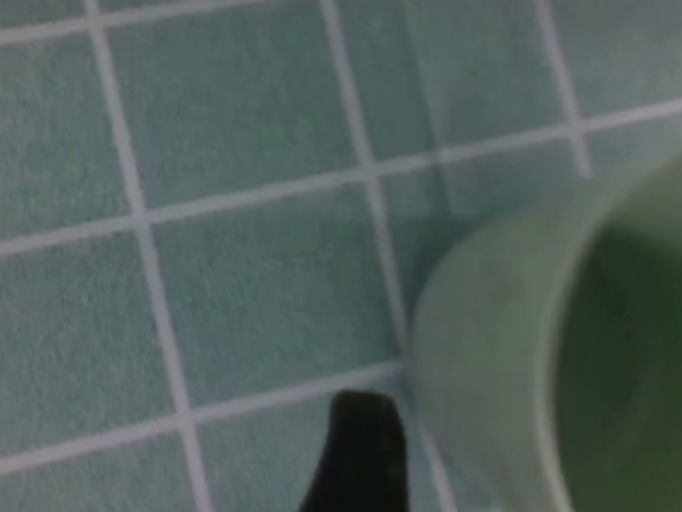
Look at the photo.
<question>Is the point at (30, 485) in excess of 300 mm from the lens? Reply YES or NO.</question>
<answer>NO</answer>
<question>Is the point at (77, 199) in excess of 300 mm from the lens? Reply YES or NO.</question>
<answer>NO</answer>
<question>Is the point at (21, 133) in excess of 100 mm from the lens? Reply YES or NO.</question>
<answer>YES</answer>
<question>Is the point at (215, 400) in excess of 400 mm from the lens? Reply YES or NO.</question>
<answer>NO</answer>
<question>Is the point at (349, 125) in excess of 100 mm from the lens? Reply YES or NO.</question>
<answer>YES</answer>
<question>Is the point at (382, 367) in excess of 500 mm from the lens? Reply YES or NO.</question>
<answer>NO</answer>
